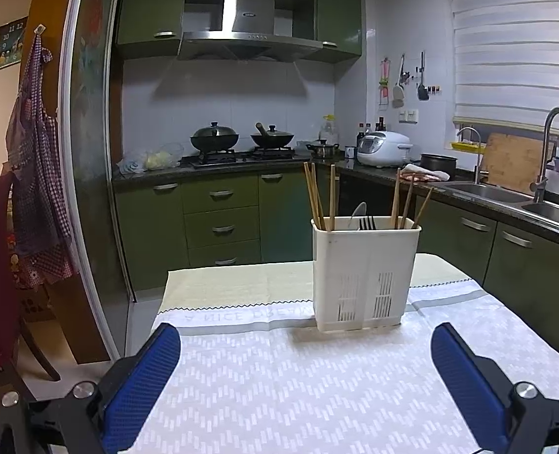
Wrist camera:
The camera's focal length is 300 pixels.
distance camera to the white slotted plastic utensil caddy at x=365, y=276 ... 393 millimetres
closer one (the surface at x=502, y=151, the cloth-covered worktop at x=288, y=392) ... the cloth-covered worktop at x=288, y=392
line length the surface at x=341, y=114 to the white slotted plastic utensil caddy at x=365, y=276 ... 2286 millimetres
